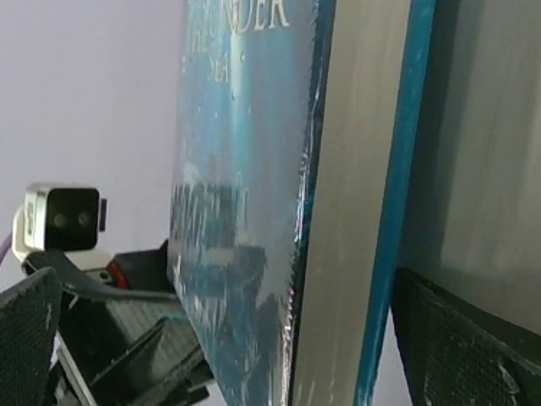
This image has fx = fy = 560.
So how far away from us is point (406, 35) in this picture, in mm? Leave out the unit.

114

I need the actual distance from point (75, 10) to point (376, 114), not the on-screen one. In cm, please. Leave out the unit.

57.2

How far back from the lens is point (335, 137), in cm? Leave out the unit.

11.3

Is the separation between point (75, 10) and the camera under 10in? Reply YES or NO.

NO

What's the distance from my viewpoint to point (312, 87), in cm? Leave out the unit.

11.2

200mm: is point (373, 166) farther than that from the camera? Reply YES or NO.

NO

